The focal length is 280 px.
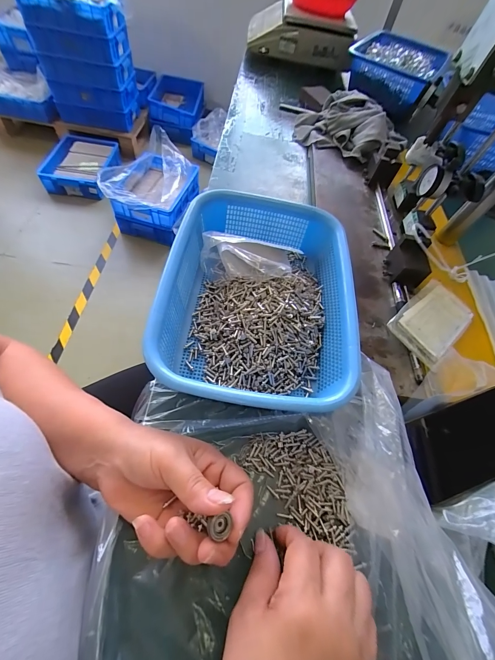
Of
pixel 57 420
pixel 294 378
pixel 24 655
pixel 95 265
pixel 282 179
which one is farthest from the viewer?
pixel 95 265

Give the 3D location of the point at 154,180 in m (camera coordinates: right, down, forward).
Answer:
(-0.500, -0.798, 1.516)

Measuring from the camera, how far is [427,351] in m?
0.335

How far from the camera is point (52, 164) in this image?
165.1 centimetres

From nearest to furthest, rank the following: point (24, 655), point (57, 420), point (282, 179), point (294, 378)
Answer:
1. point (24, 655)
2. point (57, 420)
3. point (294, 378)
4. point (282, 179)

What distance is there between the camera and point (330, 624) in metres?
0.170

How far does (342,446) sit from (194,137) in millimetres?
2061

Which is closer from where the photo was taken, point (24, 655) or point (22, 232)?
point (24, 655)

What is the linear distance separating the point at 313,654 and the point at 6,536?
19.1 centimetres

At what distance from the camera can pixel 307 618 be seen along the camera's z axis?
0.555 feet

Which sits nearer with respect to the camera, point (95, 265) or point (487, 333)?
point (487, 333)

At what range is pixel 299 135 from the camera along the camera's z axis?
24.94 inches

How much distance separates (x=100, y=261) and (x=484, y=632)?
1.560 metres

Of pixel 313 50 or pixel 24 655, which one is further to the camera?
pixel 313 50

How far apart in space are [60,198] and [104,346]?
95.6 centimetres

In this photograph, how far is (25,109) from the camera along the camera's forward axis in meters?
1.764

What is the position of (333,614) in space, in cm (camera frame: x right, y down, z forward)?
(5.3, 17.7, 17.6)

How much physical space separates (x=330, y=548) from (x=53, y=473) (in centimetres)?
22.5

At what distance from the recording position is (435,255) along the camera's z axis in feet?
1.351

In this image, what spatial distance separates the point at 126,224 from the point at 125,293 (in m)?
0.375

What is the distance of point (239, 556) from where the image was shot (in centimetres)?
24.2

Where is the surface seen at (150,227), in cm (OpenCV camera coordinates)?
(-48.3, -51.0, 141.3)

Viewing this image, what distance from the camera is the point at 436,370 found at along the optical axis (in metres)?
0.321
